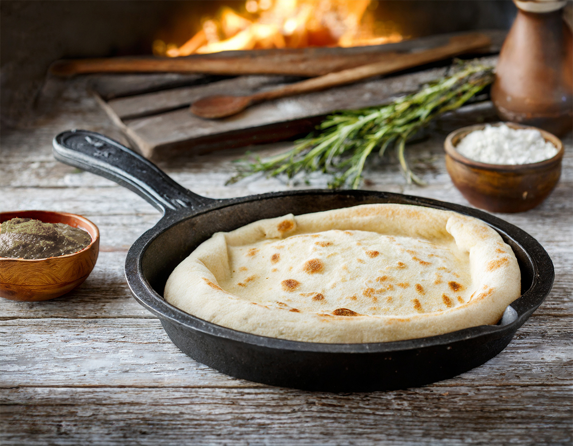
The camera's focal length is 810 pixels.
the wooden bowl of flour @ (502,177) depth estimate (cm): 64.8
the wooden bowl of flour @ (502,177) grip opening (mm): 90
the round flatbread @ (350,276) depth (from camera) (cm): 51.5
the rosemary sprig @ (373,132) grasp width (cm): 8.3
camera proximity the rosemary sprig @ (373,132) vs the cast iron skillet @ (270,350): cast iron skillet
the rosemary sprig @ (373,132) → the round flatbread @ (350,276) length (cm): 28.5
